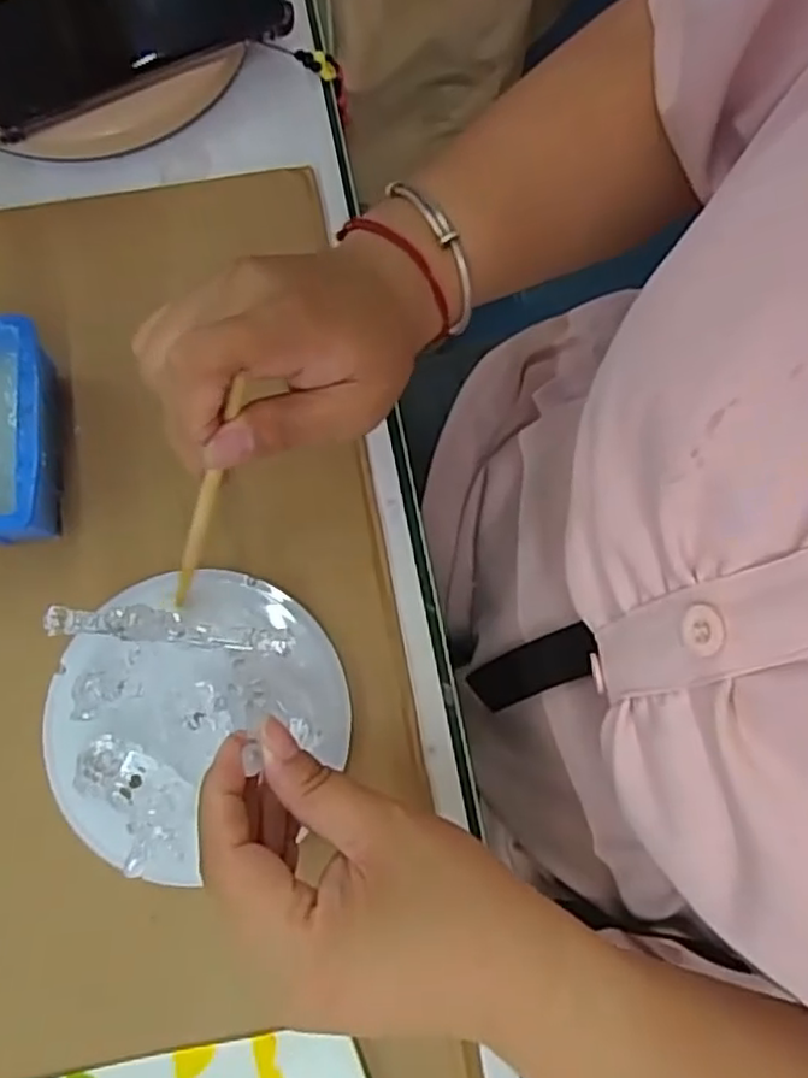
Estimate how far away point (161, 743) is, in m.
0.337
